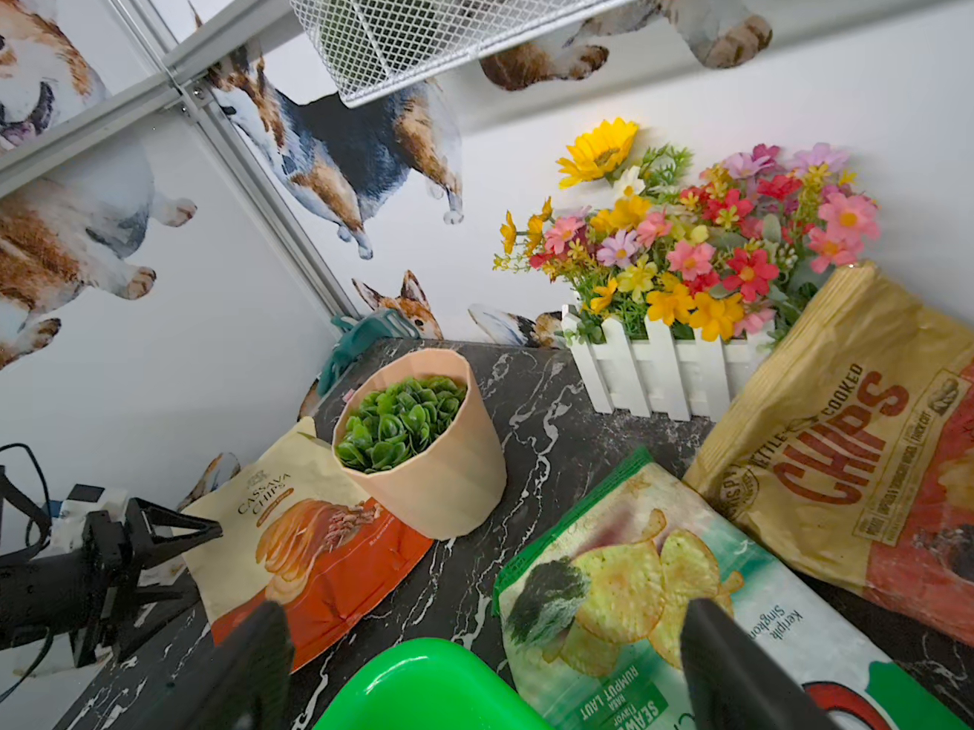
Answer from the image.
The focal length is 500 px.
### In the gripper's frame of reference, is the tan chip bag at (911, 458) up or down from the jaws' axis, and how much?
0.135 metres down

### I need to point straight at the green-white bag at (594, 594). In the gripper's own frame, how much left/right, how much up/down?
0.074 metres right; 0.222 metres down

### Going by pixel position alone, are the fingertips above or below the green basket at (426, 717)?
above

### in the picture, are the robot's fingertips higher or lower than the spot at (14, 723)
higher

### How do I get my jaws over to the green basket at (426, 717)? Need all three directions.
0.038 metres left; 0.240 metres down; 0.113 metres forward

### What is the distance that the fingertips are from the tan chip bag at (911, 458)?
0.387 metres

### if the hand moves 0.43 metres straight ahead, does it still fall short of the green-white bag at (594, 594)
no

